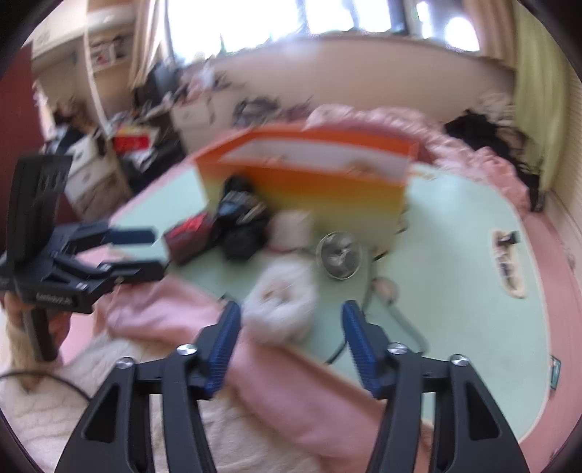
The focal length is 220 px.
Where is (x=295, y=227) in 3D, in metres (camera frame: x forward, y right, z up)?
(0.194, 0.004, 0.018)

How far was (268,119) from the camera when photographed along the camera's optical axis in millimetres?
1309

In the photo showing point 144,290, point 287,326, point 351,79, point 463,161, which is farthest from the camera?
point 351,79

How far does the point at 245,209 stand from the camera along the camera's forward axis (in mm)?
199

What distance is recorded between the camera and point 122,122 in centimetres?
126.1

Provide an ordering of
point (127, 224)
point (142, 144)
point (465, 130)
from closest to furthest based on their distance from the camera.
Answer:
point (127, 224), point (465, 130), point (142, 144)

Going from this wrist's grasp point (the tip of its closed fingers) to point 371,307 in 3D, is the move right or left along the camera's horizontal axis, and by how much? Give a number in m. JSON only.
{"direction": "right", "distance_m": 0.059}

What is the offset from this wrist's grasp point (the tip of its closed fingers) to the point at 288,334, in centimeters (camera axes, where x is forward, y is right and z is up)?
(0.1, -0.3, -1.6)

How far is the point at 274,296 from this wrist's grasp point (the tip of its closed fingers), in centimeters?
1.6

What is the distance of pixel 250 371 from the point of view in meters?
0.12

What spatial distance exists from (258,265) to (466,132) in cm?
119.3

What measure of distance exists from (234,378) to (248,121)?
150.3 cm

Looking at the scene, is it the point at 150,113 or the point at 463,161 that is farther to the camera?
the point at 150,113

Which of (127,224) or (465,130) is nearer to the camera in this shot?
(127,224)

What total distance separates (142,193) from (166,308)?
919 millimetres

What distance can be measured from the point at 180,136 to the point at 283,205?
5.187 feet

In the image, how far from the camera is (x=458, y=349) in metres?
0.12

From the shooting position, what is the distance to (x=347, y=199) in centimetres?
18.1

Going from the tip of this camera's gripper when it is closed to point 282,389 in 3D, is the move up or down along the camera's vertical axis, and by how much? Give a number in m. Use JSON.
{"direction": "down", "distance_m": 0.047}

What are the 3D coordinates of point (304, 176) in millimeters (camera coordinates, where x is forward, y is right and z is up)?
(184, 11, 61)

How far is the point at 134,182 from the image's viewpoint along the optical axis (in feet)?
4.42

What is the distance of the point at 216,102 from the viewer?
3.766 feet

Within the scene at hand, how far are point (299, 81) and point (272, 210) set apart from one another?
140.5cm

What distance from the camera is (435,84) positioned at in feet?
2.65

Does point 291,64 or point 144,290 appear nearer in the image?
point 144,290

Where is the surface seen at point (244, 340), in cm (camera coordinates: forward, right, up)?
(14.2, -3.2, -6.2)

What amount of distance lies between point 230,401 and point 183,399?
8.7 centimetres
